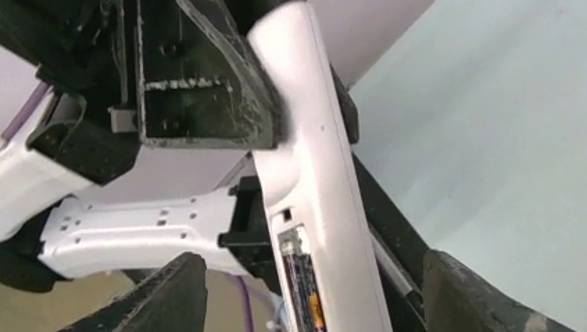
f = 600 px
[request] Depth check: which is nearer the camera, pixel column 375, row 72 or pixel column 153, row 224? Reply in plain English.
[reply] Pixel column 153, row 224 sits closer.
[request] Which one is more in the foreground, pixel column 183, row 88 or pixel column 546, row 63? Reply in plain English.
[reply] The nearer one is pixel column 183, row 88.
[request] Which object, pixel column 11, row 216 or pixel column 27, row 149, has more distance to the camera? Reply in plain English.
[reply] It would be pixel column 11, row 216.
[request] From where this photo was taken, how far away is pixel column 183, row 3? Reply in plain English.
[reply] Close to 21.4 centimetres.
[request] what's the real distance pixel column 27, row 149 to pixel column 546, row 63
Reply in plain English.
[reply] I'd say 44.2 centimetres.
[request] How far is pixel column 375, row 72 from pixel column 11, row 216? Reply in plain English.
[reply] The distance is about 43.6 centimetres.
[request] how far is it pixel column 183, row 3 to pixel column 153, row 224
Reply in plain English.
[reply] Around 31.8 centimetres.
